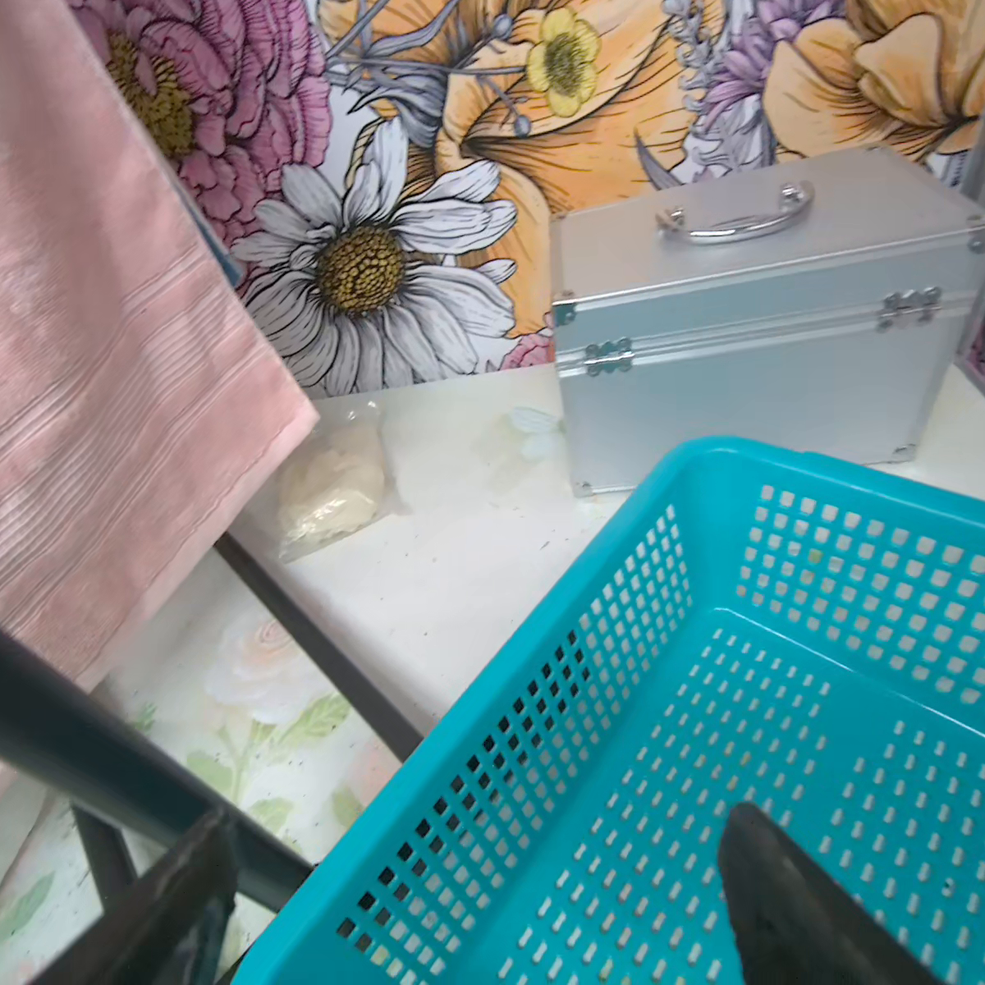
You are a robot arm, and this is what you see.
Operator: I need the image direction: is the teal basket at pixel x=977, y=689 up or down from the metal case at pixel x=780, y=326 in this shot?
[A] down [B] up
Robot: [A] down
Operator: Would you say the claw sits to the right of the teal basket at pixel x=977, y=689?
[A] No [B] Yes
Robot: [A] No
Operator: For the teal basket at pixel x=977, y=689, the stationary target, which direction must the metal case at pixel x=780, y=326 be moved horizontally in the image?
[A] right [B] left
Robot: [A] right
